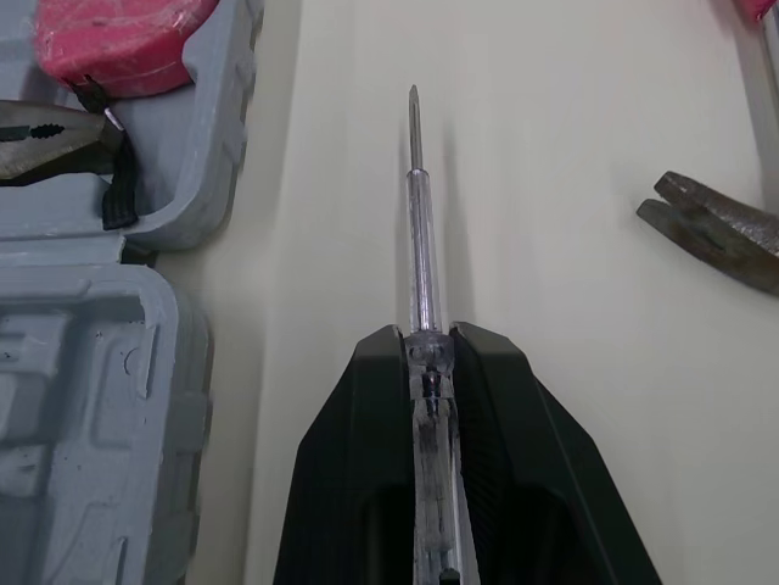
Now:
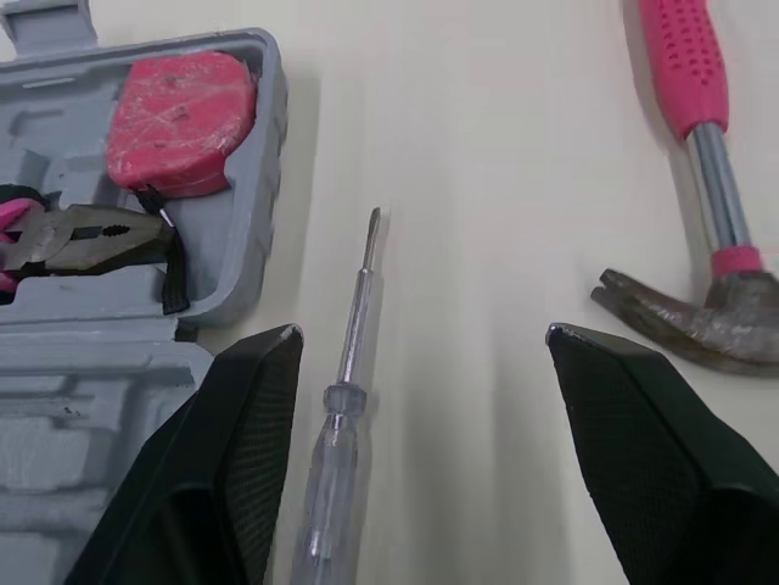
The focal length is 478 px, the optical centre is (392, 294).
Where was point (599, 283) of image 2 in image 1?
[652, 194]
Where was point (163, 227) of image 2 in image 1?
[107, 128]
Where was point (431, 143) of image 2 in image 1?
[439, 29]
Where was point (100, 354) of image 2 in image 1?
[27, 280]
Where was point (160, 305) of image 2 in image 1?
[99, 219]
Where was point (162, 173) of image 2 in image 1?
[103, 59]
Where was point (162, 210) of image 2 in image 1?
[107, 110]
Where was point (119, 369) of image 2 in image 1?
[53, 300]
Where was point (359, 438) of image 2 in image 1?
hidden
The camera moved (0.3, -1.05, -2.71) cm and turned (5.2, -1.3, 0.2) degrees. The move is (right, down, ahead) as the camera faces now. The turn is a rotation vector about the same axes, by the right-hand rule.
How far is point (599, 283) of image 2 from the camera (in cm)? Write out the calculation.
Match in image 1: (652, 194)
Lens distortion: small
Corrected for the turn = (652, 194) rotated by (-5.2, 1.3, -0.2) degrees = (662, 237)
Shift in x = 662 - 599 = 63 px
Pixels from centre = 662 - 392 = 270 px
Depth = (focal length × move right - pixels from centre × move ahead) / shift = (478 × 0.3 - 270 × (-2.71)) / 63 = (143.4 - (-731.7)) / 63 = 875.1 / 63 = 13.9 cm
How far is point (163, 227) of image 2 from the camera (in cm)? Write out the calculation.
Match in image 1: (107, 128)
Lens distortion: small
Corrected for the turn = (107, 128) rotated by (-5.2, 1.3, -0.2) degrees = (128, 178)
Shift in y = 178 - 227 = -49 px
Pixels from centre = 178 - 294 = -116 px
Depth = (focal length × move down - pixels from centre × move ahead) / shift = (478 × (-1.05) - (-116) × (-2.71)) / (-49) = (-501.9 - 314.36) / (-49) = -816.26 / (-49) = 16.7 cm
